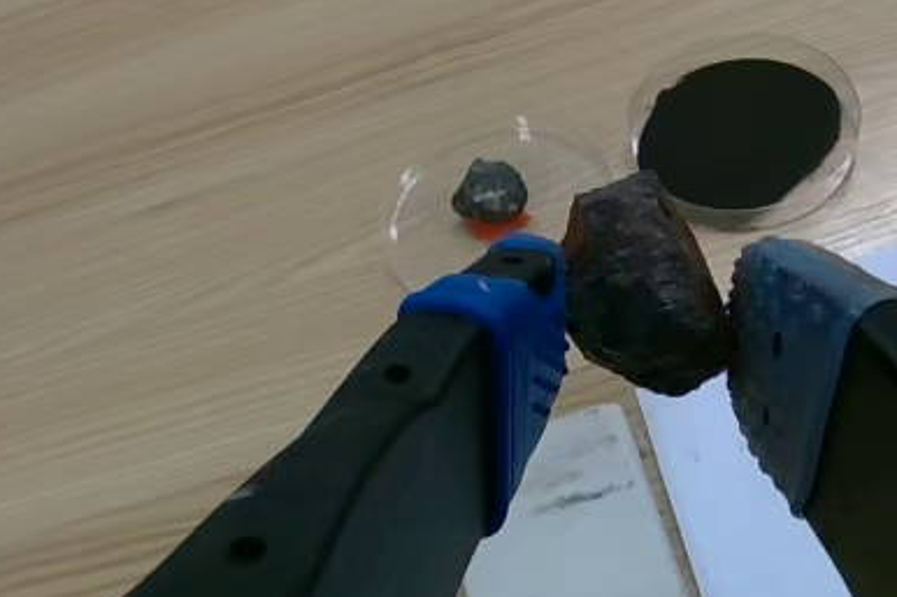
| closer: the white rectangular slab or the small grey-dark stone | the white rectangular slab |
| the small grey-dark stone physical width | 0.03 m |
